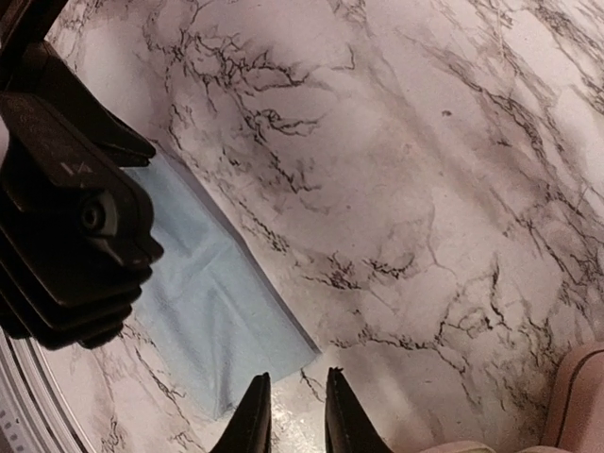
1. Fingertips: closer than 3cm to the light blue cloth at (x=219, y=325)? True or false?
false
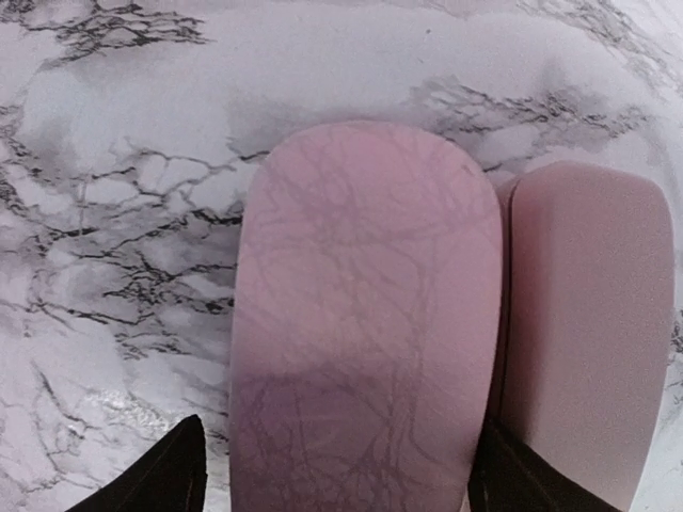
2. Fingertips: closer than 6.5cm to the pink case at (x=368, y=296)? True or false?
true
